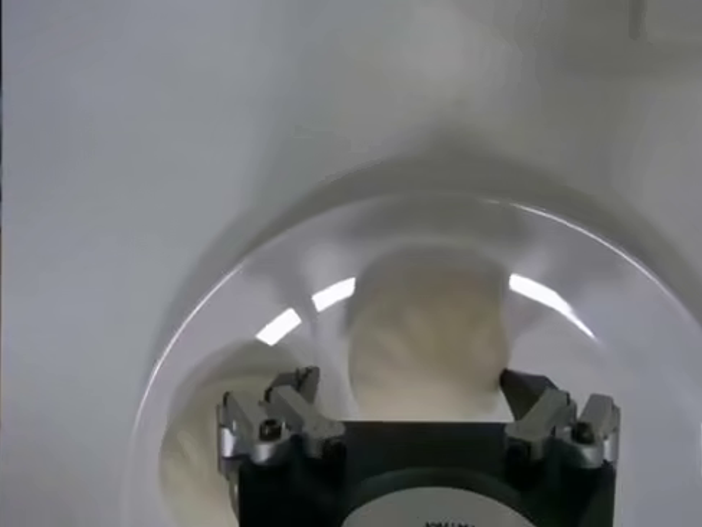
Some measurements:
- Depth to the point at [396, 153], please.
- Along the camera's viewing axis, the point at [396, 153] is 248 mm out.
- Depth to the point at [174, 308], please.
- Along the camera's viewing axis, the point at [174, 308] is 263 mm out.
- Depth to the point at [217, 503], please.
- Along the camera's viewing axis, the point at [217, 503] is 205 mm out.
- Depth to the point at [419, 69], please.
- Along the camera's viewing axis, the point at [419, 69] is 244 mm out.
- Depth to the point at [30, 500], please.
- Along the camera's viewing axis, the point at [30, 500] is 277 mm out.
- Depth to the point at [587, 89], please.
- Along the camera's viewing axis, the point at [587, 89] is 237 mm out.
